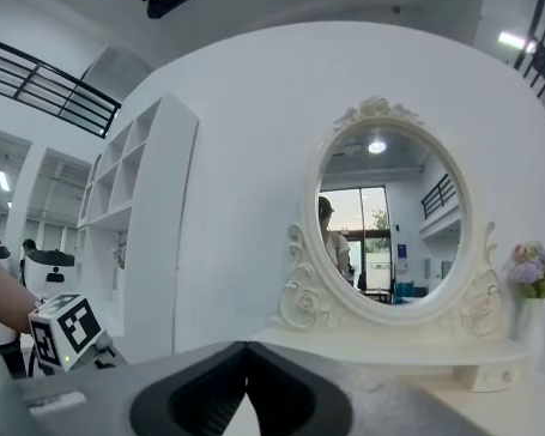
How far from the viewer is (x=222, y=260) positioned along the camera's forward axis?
666mm

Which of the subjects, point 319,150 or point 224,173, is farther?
point 224,173

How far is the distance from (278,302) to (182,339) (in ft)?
1.650

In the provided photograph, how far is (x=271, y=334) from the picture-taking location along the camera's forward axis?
0.454 meters

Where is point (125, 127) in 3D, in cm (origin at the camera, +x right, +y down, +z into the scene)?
(-92.5, -63.8, 92.4)

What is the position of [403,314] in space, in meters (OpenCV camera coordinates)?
(0.345, 0.230, 0.377)

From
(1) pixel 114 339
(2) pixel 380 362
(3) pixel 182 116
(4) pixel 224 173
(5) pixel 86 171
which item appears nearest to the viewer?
(2) pixel 380 362

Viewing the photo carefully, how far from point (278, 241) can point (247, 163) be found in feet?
1.186

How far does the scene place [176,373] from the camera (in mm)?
53

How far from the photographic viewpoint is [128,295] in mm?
499

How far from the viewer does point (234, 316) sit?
58.1 centimetres

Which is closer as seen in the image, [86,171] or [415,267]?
[415,267]

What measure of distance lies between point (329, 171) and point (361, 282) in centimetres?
37.2

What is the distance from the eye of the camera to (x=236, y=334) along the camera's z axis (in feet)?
1.824

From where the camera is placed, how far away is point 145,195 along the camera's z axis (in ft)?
2.114

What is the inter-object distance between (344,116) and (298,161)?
222 mm

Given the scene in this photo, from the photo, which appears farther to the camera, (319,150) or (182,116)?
(182,116)

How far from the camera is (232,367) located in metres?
0.072

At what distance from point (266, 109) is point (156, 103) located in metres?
0.596

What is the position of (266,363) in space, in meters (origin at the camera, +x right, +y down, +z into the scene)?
(-0.001, 0.071, 0.071)

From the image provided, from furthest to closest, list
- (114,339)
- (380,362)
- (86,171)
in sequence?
(86,171), (114,339), (380,362)

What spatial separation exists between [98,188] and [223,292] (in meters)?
1.150

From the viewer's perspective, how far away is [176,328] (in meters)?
0.651
